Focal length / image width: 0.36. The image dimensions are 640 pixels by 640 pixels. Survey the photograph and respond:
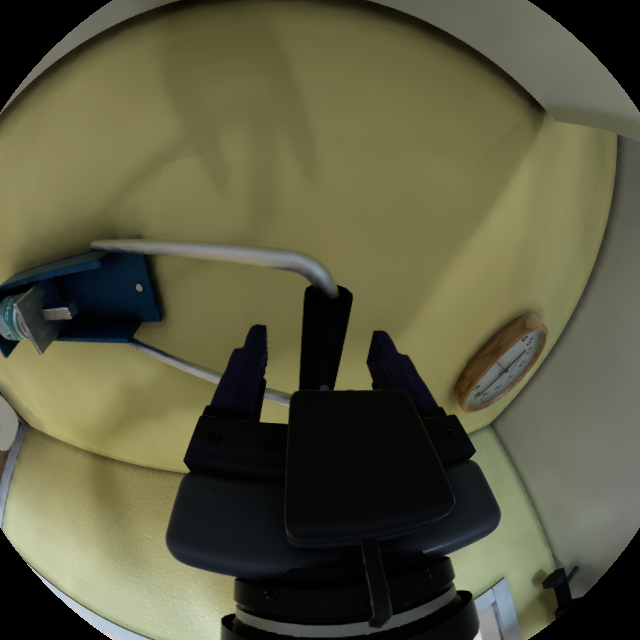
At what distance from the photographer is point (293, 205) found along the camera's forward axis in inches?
7.75

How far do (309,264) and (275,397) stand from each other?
119 mm

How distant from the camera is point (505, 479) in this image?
55.9cm

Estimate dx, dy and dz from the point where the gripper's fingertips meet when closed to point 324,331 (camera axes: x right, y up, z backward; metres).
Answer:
(0.003, 0.011, 0.038)

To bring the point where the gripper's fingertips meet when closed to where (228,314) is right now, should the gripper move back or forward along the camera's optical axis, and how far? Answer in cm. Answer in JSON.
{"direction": "forward", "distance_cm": 9.6}

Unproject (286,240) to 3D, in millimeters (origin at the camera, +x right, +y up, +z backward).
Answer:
(-33, 78, -216)

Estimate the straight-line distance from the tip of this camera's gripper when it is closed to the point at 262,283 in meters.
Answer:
0.116

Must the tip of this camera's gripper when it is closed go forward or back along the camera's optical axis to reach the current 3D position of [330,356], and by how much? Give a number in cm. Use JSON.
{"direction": "back", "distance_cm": 2.7}

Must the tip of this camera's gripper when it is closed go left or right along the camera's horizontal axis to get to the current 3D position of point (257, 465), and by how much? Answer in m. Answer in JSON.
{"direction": "left", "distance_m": 0.017}

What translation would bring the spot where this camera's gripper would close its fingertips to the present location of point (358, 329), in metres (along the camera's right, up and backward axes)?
(0.051, 0.005, -0.142)

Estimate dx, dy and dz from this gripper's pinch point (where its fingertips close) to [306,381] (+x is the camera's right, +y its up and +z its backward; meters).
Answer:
(-0.008, -0.023, 0.011)

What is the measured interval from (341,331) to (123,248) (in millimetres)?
177

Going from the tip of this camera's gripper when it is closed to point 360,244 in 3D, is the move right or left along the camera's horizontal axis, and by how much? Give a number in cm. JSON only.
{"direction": "right", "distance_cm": 4.3}

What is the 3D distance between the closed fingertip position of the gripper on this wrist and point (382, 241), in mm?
144

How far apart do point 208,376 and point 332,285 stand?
5.78 inches

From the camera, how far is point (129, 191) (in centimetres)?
14.8

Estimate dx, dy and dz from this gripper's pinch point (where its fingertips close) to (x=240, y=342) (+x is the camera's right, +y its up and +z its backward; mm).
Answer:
(-101, -11, -122)

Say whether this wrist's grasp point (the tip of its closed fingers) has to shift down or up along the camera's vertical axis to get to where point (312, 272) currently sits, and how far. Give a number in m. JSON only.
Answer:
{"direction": "up", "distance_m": 0.040}

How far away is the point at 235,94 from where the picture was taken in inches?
4.79

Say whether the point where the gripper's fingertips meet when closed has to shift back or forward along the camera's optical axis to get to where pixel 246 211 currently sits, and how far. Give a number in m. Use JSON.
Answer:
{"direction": "forward", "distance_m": 0.035}
